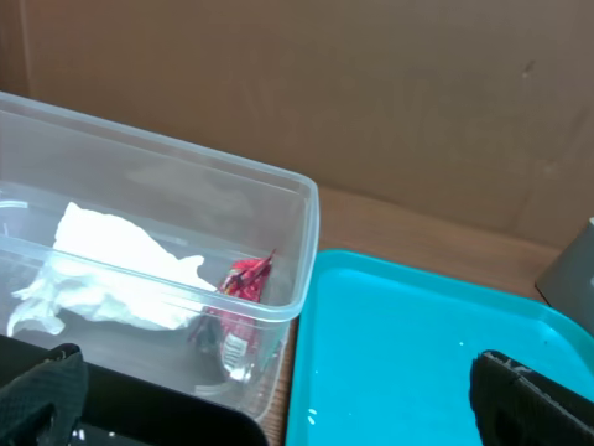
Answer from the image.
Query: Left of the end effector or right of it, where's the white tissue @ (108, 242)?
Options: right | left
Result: left
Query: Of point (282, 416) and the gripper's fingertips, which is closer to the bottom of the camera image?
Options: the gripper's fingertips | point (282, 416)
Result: point (282, 416)
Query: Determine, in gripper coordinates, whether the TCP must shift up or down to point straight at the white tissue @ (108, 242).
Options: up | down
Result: down
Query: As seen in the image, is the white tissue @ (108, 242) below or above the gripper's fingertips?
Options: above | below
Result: above
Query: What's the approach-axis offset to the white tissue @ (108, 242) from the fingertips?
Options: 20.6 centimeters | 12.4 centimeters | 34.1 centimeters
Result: 20.6 centimeters
